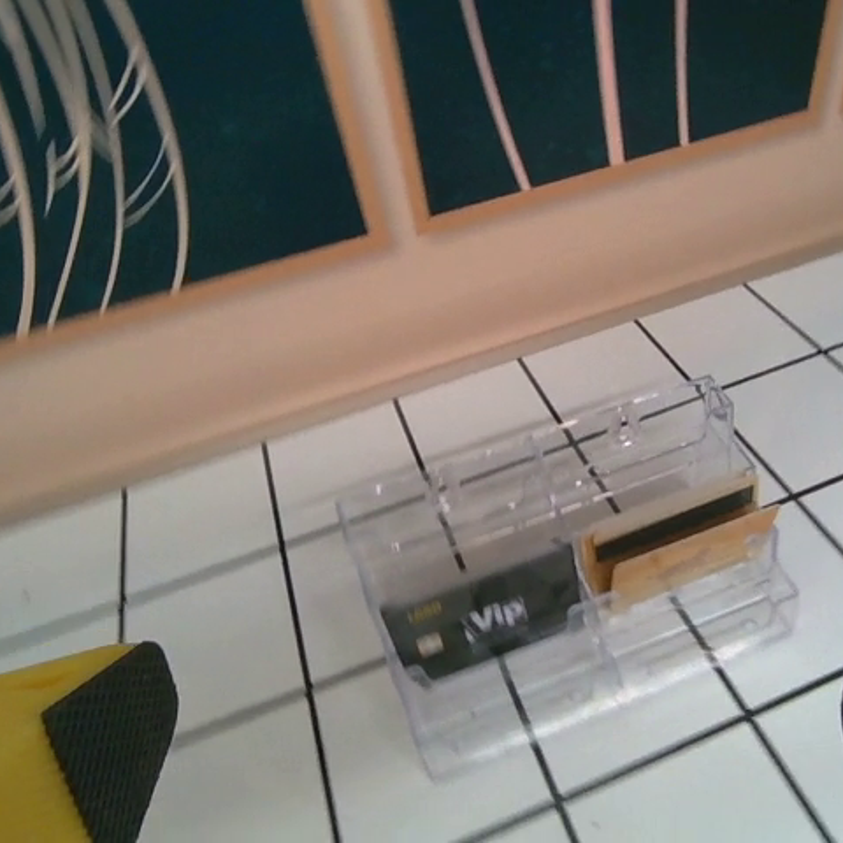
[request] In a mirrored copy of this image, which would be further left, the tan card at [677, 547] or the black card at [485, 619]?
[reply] The tan card
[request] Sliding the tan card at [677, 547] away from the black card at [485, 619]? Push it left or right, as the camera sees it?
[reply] Right
